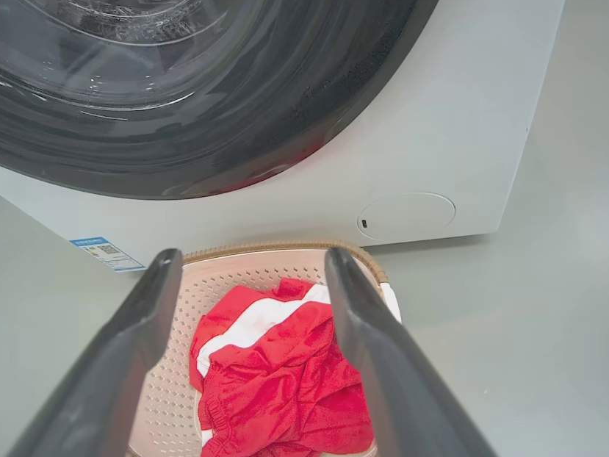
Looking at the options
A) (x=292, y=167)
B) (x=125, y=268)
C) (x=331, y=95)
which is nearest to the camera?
(x=331, y=95)

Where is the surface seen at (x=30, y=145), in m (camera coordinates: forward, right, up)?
(0.342, -0.275, 0.085)

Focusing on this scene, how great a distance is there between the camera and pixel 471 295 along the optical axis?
1.513ft

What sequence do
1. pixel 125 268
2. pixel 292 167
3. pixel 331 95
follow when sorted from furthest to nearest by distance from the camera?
pixel 125 268, pixel 292 167, pixel 331 95

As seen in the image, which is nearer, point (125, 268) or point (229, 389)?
point (229, 389)

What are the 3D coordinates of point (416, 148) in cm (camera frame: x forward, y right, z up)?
(36.2, 10.5, 7.6)

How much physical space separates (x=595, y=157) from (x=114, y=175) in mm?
604

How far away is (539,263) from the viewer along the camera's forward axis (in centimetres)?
46.0

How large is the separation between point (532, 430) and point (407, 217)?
25.2 centimetres

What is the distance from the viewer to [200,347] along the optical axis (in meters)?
0.452

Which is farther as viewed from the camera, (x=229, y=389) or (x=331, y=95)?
(x=229, y=389)

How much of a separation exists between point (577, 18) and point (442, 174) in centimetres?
54.1

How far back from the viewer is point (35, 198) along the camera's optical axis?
1.453ft

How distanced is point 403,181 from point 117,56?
0.300 meters

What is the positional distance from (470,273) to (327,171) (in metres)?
0.238

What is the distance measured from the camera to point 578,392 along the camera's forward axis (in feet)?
1.228

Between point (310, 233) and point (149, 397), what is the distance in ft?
0.905

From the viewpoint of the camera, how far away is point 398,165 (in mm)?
379

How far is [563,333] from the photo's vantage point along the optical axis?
16.12 inches

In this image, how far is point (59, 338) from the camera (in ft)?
1.961

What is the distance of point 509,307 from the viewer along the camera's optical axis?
44.2 centimetres

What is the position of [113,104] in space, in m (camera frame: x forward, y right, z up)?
(0.322, -0.174, 0.114)

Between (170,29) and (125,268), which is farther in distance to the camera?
(125,268)
